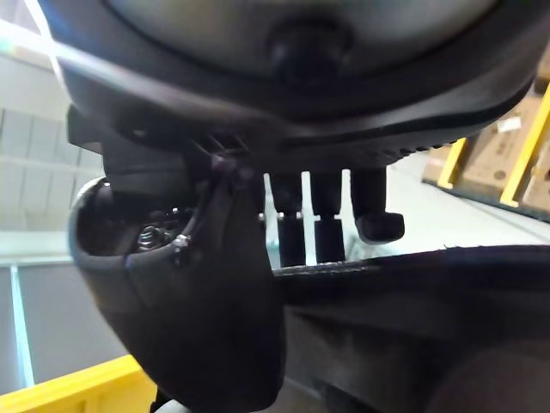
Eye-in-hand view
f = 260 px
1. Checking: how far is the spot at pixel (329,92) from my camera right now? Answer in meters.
Approx. 0.052 meters
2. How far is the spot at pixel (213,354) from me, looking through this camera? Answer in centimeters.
Approx. 6.4 centimeters
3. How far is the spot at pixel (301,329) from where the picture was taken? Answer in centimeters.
Approx. 8.0 centimeters
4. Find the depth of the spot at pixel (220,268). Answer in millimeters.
Approx. 60 millimeters
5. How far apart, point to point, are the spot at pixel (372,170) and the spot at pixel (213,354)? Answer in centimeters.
Approx. 9.6 centimeters
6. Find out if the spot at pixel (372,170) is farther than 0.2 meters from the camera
No
